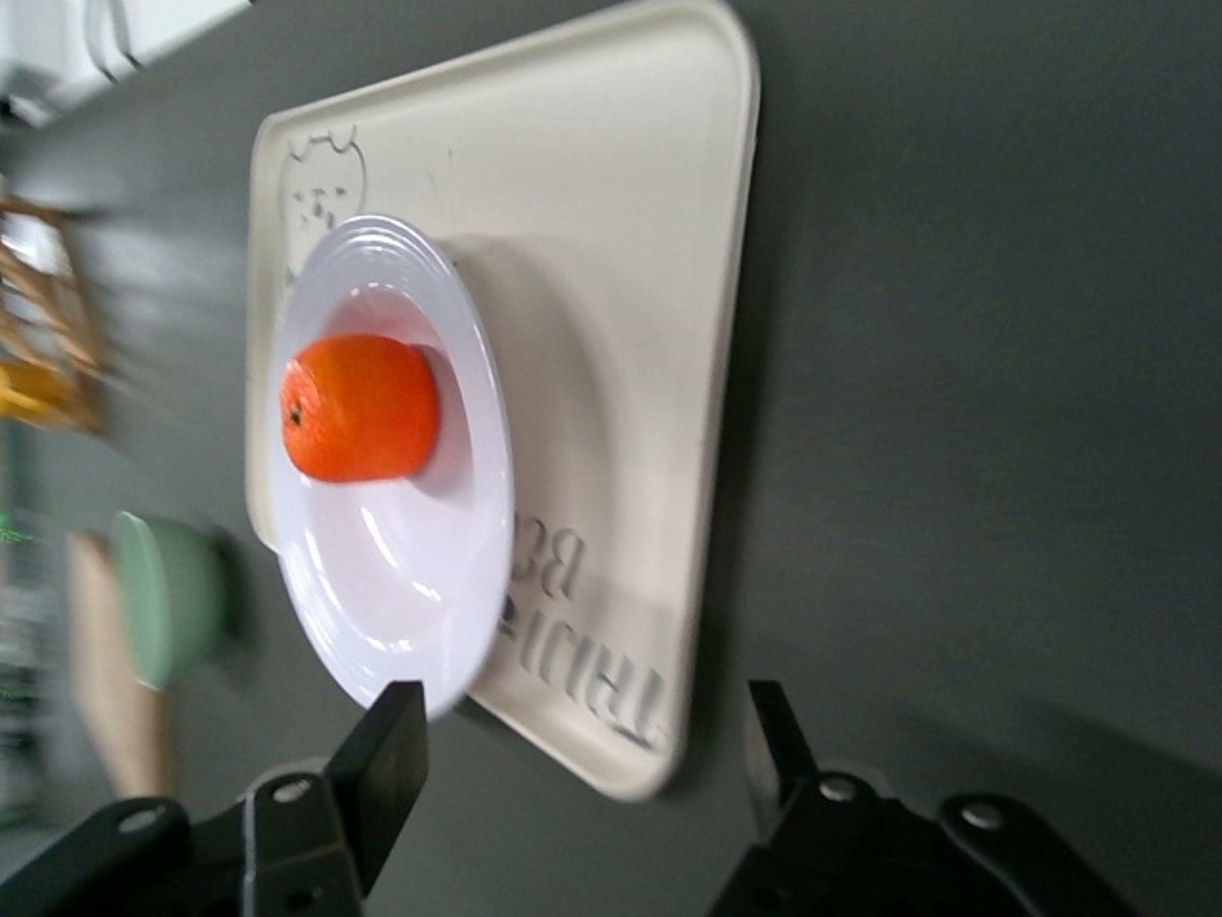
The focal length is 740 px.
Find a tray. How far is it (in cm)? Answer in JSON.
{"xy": [569, 157], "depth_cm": 26.8}
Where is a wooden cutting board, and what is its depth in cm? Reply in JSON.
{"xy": [128, 725], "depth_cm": 82.3}
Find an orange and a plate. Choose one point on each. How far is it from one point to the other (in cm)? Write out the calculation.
Orange: at (358, 392), depth ≈ 30.2 cm
Plate: at (392, 564), depth ≈ 36.4 cm
Offset across the image ≈ 7.9 cm
Depth offset = 36.4 - 30.2 = 6.2 cm
Total distance = √(offset across the image² + depth offset²) = √(7.9² + 6.2²) = 10.0 cm
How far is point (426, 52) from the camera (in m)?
0.335
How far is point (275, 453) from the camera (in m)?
0.412
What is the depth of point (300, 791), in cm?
11.1
